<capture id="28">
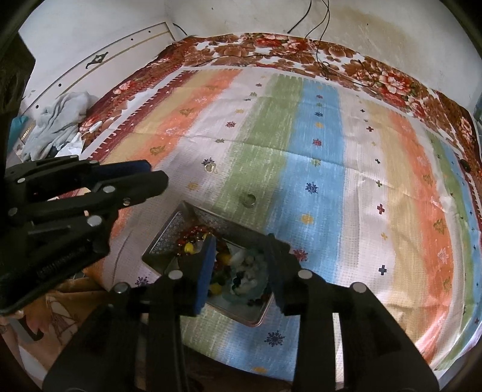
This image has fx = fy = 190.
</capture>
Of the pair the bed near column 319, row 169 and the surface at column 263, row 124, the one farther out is the surface at column 263, row 124.
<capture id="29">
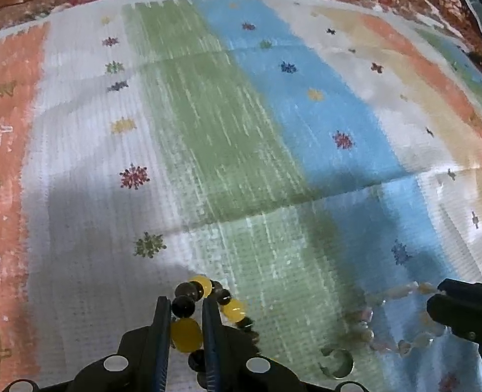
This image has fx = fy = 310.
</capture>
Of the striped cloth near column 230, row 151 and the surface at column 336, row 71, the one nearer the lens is the striped cloth near column 230, row 151.
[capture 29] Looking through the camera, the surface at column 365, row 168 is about 269 mm away.
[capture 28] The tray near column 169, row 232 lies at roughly 214 mm from the camera.
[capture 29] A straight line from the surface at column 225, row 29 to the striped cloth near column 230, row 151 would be 226 mm long.
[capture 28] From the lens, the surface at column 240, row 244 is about 238 mm away.
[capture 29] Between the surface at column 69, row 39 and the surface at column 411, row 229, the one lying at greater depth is the surface at column 69, row 39.
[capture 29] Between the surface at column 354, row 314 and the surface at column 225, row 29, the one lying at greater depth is the surface at column 225, row 29.
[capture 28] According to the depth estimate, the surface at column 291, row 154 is 336 mm from the camera.
